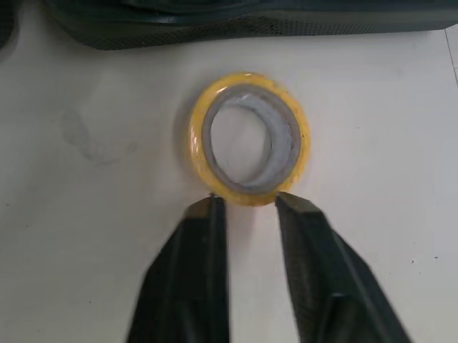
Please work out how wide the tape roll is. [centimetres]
Approx. 5.0 cm
